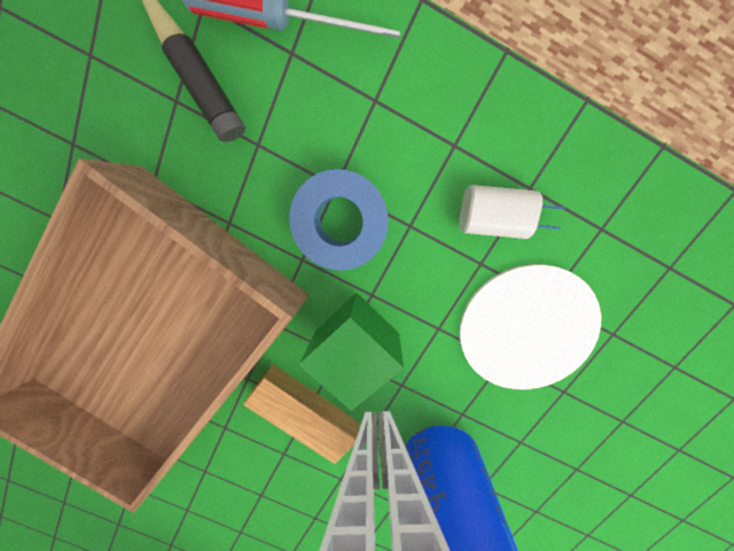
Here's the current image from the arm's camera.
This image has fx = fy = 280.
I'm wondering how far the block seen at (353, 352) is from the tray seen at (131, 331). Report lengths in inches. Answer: Around 7.6 inches.
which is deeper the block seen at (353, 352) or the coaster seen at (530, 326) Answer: The coaster.
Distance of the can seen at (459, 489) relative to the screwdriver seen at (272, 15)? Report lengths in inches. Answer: Around 12.2 inches.
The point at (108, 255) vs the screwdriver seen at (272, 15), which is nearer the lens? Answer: The screwdriver seen at (272, 15).
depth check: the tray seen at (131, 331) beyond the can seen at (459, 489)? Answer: Yes.
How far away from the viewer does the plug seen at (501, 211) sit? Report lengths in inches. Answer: Around 6.8 inches.
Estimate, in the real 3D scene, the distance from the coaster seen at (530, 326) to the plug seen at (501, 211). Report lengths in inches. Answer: Around 3.7 inches.
